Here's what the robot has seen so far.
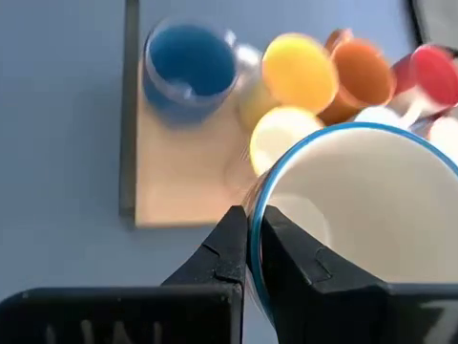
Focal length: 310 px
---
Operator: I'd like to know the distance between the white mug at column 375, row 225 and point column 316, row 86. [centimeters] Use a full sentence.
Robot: The white mug at column 375, row 225 and point column 316, row 86 are 23.4 cm apart.
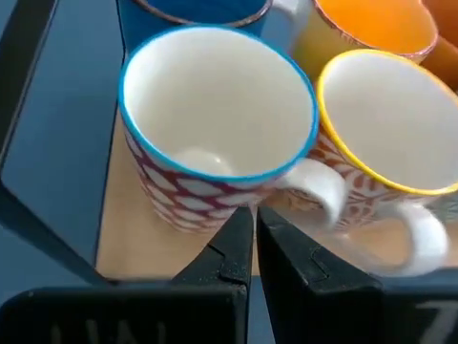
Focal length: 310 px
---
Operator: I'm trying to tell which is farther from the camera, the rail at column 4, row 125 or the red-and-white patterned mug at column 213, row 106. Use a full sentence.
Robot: Of the rail at column 4, row 125 and the red-and-white patterned mug at column 213, row 106, the more remote from the camera is the red-and-white patterned mug.
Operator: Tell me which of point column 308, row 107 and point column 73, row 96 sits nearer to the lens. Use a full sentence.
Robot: When point column 308, row 107 and point column 73, row 96 are compared by distance to the camera, the closer is point column 308, row 107.
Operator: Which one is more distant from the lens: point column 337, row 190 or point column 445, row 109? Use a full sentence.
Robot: Comparing point column 445, row 109 and point column 337, row 190, the more distant object is point column 445, row 109.
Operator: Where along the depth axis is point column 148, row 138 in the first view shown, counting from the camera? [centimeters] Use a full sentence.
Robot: The estimated depth of point column 148, row 138 in the first view shown from the camera is 36.7 cm.
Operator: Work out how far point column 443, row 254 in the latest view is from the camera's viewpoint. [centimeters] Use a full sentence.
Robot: From the lens, point column 443, row 254 in the latest view is about 12.8 cm away.
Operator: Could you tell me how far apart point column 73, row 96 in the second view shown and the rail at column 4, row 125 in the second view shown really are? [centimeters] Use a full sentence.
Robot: Taking depth into account, point column 73, row 96 in the second view shown and the rail at column 4, row 125 in the second view shown are 23.8 cm apart.
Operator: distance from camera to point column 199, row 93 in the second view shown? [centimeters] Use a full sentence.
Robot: From where the picture was taken, point column 199, row 93 in the second view shown is about 17.0 cm away.
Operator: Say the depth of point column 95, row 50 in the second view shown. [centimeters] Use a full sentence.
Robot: The depth of point column 95, row 50 in the second view shown is 31.9 cm.
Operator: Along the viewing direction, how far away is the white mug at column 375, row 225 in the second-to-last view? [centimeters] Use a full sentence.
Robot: The camera sees the white mug at column 375, row 225 in the second-to-last view at a depth of 13.9 cm.
